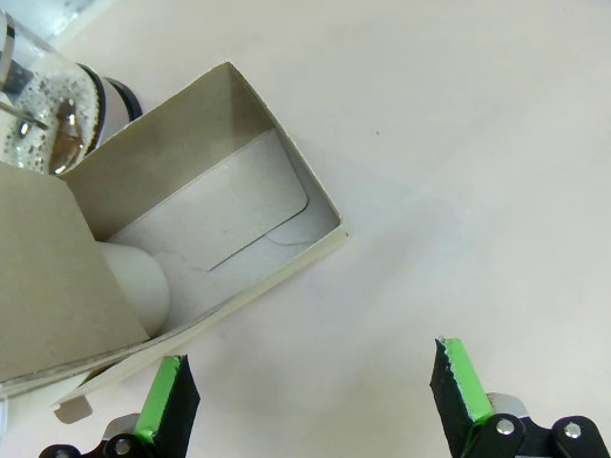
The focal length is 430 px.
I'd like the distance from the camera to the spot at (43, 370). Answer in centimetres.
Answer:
about 9.6 cm
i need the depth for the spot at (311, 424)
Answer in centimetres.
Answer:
about 23.5 cm
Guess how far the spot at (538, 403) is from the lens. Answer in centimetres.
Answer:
about 21.5 cm
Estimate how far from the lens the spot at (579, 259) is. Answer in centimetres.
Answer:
about 22.0 cm
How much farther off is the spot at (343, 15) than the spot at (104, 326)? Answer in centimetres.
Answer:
about 11.6 cm
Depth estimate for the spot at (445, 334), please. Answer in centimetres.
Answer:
about 22.9 cm
